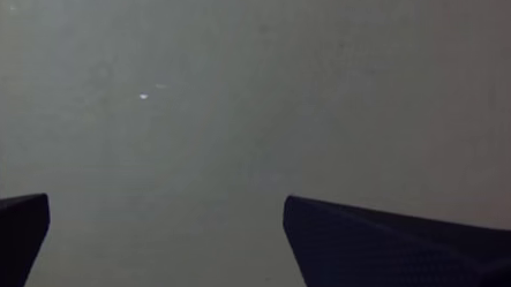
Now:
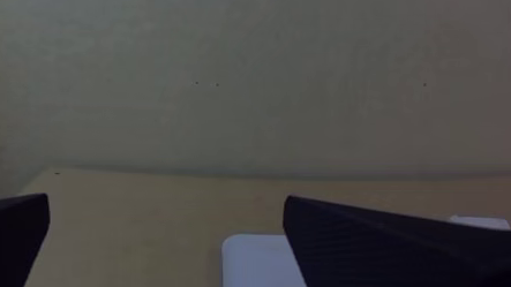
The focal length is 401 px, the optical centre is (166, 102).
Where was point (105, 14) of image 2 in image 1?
[142, 257]
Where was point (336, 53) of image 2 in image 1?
hidden
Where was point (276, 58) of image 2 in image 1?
[299, 280]
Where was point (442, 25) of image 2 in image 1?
[454, 215]
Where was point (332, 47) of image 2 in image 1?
hidden
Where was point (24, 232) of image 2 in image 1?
on the gripper
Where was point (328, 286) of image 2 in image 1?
on the gripper
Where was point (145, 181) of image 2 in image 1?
out of view
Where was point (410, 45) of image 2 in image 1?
hidden
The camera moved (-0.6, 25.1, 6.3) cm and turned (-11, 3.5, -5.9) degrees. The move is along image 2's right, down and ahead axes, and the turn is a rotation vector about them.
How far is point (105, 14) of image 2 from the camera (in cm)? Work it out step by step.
Match in image 1: (142, 257)
Lens distortion: too large to triangulate
Depth by eye ≈ 57.2 cm
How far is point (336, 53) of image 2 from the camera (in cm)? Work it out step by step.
Match in image 1: hidden, so can't triangulate
Depth by eye ≈ 54.2 cm
